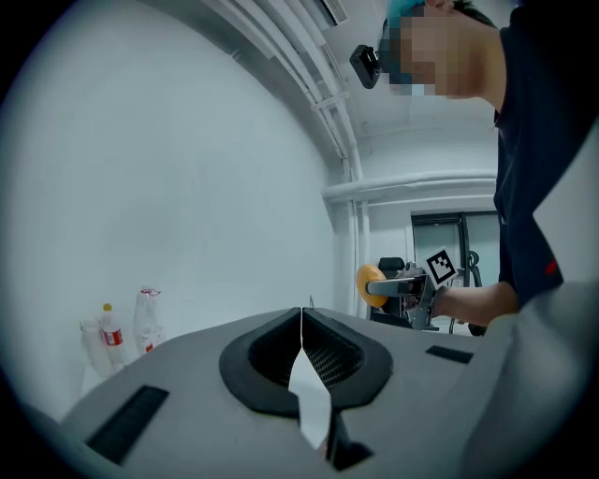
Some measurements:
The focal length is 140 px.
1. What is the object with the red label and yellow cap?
A plastic bottle.
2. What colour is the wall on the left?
The wall on the left is white.
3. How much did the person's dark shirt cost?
Can't tell from the photo.
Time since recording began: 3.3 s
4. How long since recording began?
It has been 3.3 s since recording began.
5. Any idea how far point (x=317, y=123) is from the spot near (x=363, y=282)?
about 2.47 m
